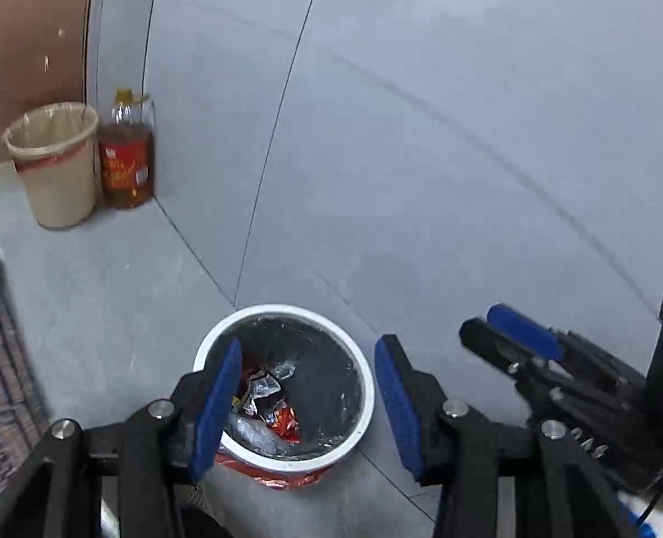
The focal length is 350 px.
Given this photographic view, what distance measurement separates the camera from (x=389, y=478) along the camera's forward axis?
24.08 inches

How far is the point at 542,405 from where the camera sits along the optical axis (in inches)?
4.91

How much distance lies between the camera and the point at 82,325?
61.6 centimetres

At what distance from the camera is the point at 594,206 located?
0.764ft

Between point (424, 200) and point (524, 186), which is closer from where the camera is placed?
point (524, 186)

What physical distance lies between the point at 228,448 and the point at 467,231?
363 millimetres

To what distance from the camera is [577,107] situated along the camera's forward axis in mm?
210

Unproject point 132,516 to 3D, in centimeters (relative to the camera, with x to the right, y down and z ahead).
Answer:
(-3.6, 4.8, 4.5)

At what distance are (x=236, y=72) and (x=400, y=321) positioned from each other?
0.465 meters

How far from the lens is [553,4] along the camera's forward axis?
0.589ft

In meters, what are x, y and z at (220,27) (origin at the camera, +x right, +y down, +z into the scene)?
(-0.189, -0.421, 0.471)

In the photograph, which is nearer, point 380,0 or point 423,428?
point 423,428

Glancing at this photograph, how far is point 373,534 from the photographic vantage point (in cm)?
52.8

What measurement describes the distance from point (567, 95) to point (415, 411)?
285 mm

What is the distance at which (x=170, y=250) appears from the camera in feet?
2.782

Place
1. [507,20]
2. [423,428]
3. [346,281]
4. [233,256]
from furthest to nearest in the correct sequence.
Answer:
[233,256], [346,281], [507,20], [423,428]

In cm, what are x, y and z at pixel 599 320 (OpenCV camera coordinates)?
(26.0, 5.3, 25.7)

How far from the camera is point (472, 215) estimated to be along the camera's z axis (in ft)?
1.062

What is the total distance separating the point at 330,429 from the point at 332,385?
0.238ft

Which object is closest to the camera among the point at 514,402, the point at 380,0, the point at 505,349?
the point at 505,349

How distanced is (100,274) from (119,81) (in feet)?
1.762

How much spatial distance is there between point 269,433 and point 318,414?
0.086 meters

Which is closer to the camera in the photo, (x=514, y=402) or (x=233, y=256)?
(x=514, y=402)
